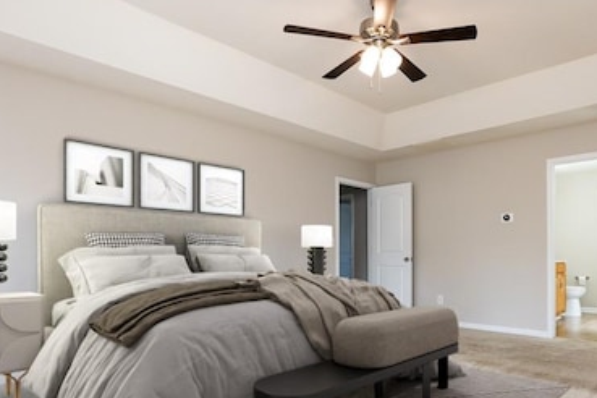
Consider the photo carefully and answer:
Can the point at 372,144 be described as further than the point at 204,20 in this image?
Yes

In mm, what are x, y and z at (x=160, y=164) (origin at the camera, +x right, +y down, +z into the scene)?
(-1237, -287, 4401)

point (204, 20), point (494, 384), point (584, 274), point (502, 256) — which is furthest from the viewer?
point (584, 274)

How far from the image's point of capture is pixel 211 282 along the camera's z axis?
2.67 m

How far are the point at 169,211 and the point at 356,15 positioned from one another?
245 cm

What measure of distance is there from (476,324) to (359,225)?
7.92 feet

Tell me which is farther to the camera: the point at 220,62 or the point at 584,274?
the point at 584,274

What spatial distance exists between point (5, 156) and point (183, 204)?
4.45ft

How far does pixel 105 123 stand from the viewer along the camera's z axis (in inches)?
165

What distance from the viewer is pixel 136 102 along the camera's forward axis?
4.39 m

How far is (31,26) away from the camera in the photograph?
340 centimetres

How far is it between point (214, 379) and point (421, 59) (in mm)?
3364

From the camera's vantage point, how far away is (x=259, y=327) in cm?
215

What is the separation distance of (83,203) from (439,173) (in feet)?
13.4

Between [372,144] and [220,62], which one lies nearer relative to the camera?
[220,62]

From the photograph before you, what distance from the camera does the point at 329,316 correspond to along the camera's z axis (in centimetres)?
233

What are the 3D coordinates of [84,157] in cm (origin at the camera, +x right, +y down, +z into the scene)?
(-172, -30, 402)

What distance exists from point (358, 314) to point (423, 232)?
359cm

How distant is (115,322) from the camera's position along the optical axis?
2.16m

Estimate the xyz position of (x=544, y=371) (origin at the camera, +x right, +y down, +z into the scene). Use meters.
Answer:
(1.96, 1.37, 2.97)

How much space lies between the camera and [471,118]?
4.72 m

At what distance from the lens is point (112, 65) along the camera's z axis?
373cm

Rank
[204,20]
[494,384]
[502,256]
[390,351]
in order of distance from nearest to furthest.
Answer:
[390,351] < [494,384] < [204,20] < [502,256]
